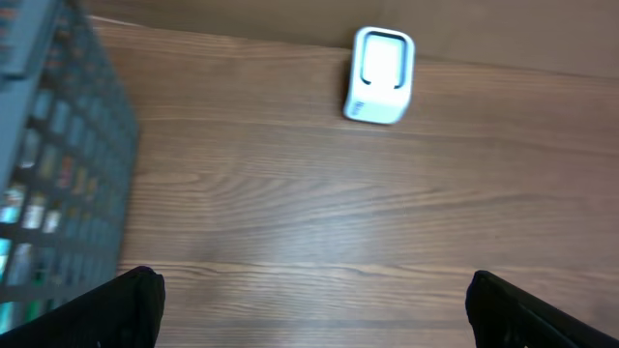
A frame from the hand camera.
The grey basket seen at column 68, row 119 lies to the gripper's left.
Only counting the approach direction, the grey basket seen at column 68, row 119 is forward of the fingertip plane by 17.1 cm.
